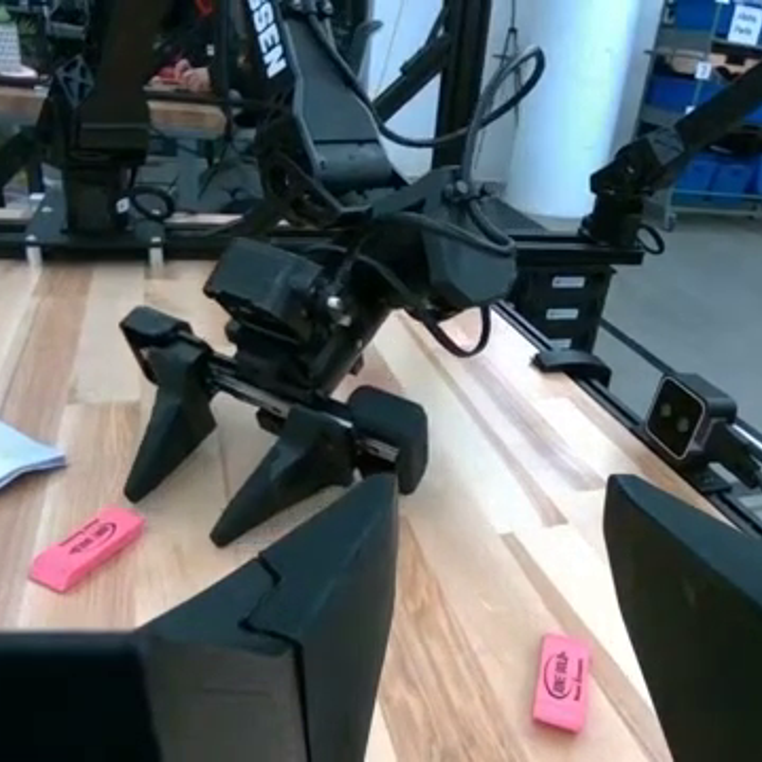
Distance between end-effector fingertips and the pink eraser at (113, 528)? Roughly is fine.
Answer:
Something like 0.27 meters.
